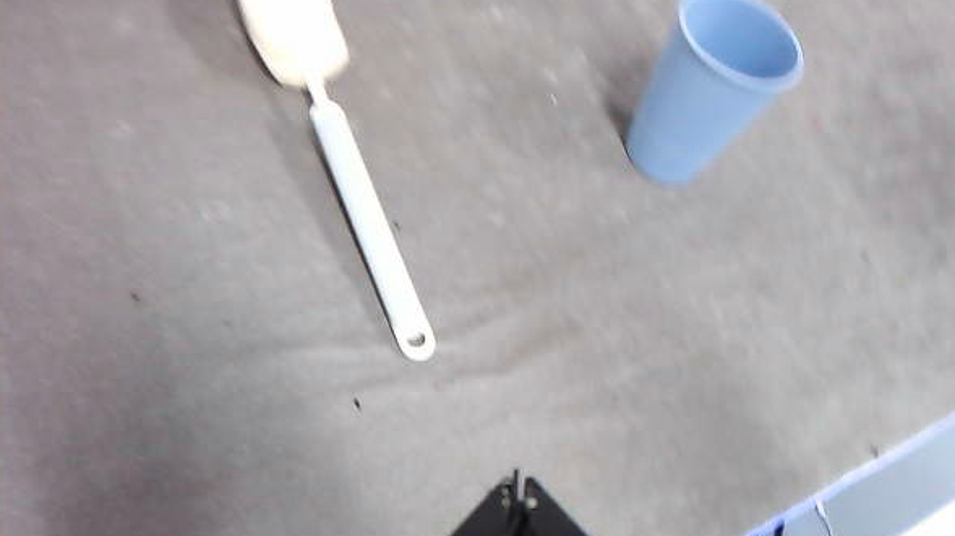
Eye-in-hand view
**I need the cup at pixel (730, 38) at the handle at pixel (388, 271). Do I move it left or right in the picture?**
left

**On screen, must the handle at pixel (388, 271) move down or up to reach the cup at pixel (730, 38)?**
up

